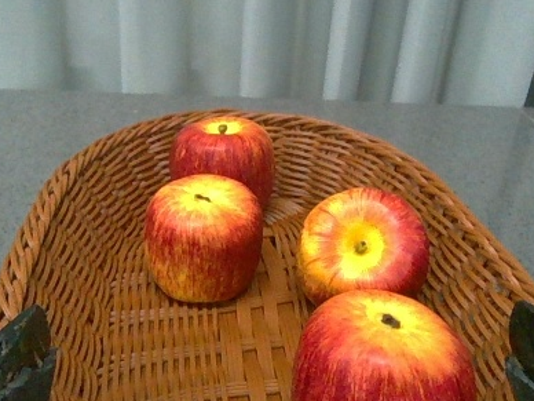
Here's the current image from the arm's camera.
[request] how much sideways and how much vertical for the gripper to target the apple at (383, 390)
[reply] 4.7cm to the right and 8.2cm down
[request] how much further does the gripper need to advance to be level with the apple at (383, 390)
[reply] Approx. 5.2cm
